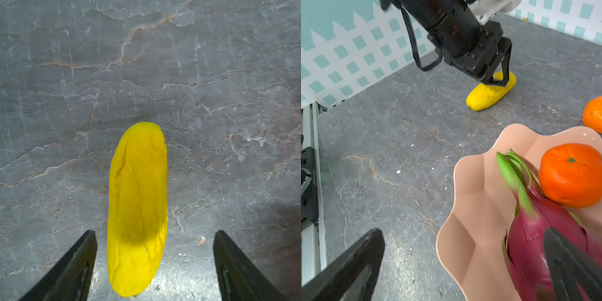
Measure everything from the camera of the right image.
how far is the hand from the magenta dragon fruit seen at (531, 234) at the finger tips
(Unit: cm) Answer: 9.5 cm
Figure out if the end effector must move up or down in its own image frame to point at the yellow fruit seen at (490, 94). Answer: up
Find the left/right offset of the peach-pink fruit bowl seen at (476, 198) relative to the tips of the gripper. (Unit: cm) Answer: right 2.2 cm
